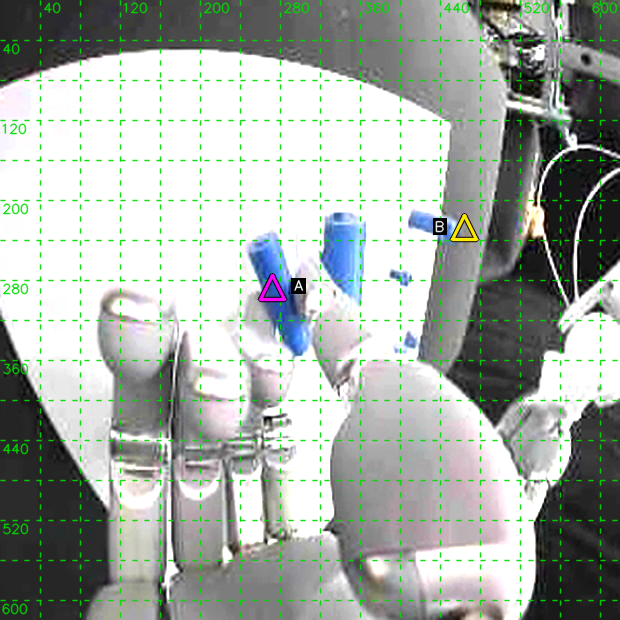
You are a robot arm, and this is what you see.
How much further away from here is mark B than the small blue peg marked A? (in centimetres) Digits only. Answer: 30.3
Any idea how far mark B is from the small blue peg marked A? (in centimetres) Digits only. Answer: 42.4
